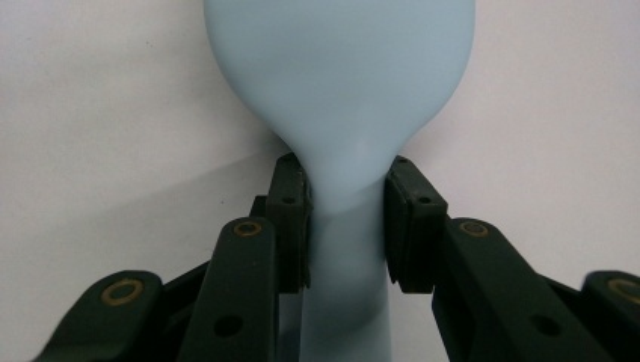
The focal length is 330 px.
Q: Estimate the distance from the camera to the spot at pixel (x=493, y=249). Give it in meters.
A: 0.066 meters
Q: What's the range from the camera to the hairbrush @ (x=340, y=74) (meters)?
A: 0.074 meters
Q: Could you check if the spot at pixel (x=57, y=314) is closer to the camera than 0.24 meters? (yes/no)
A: Yes
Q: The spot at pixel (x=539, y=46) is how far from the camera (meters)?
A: 0.130 meters
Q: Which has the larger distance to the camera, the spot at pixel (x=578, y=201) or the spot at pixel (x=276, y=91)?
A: The spot at pixel (x=578, y=201)
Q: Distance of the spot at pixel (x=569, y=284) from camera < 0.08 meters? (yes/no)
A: No
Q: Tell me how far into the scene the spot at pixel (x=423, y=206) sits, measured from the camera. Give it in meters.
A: 0.072 meters
